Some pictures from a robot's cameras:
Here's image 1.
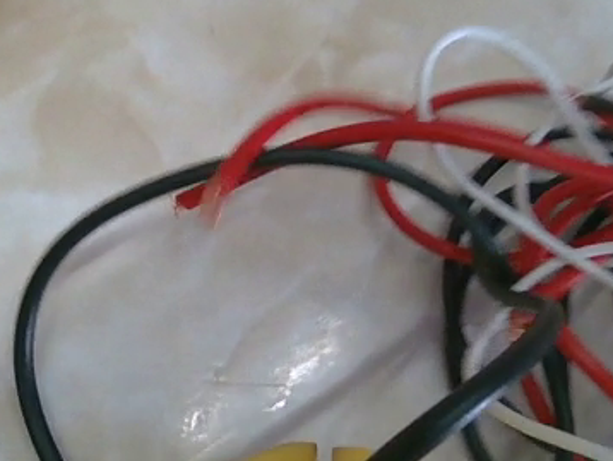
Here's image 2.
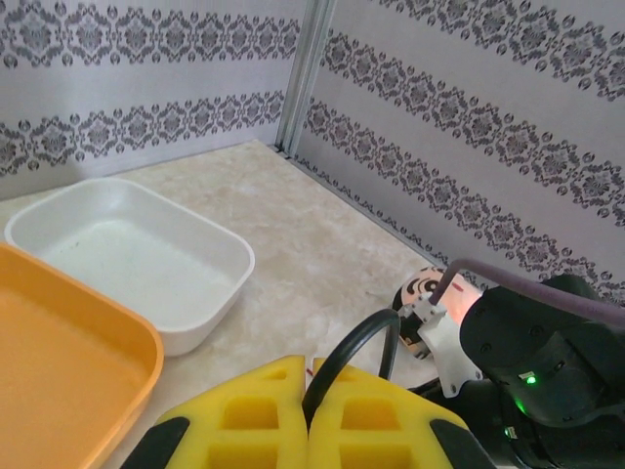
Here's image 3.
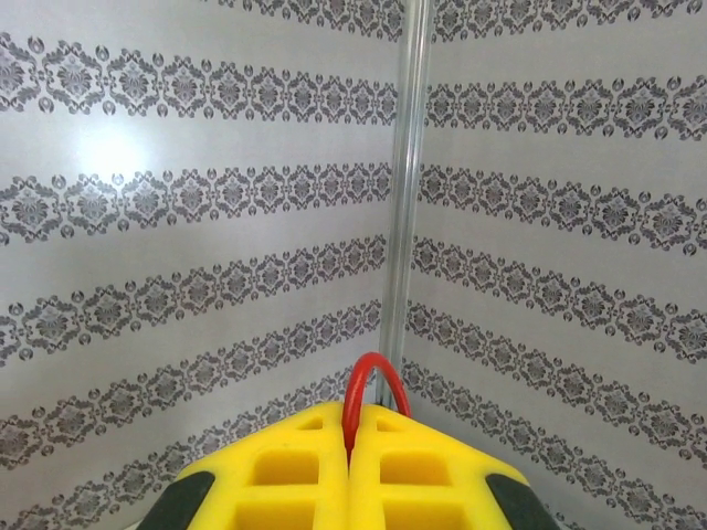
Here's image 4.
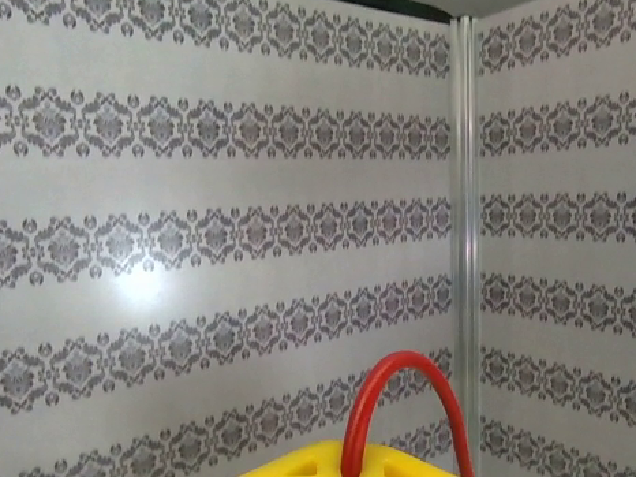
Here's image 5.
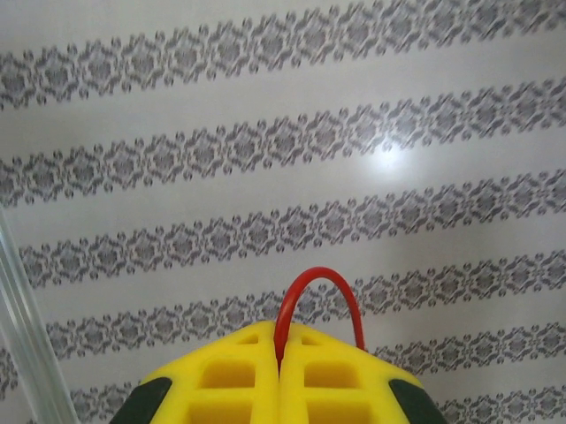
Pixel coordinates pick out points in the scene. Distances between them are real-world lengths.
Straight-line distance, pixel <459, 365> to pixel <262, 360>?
0.672 metres

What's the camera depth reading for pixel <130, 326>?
0.573 metres

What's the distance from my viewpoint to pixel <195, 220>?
0.533 metres

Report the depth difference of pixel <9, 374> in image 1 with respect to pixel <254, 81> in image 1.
-0.032 metres

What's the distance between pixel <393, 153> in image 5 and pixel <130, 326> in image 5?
0.503 metres

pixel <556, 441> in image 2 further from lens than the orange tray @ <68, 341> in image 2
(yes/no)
no

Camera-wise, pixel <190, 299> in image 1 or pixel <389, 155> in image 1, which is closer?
pixel <190, 299> in image 1

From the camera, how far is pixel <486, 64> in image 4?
0.894 metres

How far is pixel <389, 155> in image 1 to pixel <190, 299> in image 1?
0.054 metres

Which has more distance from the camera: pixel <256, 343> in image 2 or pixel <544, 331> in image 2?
pixel <256, 343> in image 2

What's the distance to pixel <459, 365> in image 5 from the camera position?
0.611 metres

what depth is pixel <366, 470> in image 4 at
0.078 metres

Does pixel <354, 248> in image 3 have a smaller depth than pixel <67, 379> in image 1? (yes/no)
no

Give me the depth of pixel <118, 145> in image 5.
0.500 metres

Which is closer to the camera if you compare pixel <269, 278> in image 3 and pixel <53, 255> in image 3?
pixel <53, 255> in image 3

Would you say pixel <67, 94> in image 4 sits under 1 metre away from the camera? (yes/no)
yes

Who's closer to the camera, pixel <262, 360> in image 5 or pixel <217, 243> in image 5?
pixel <262, 360> in image 5

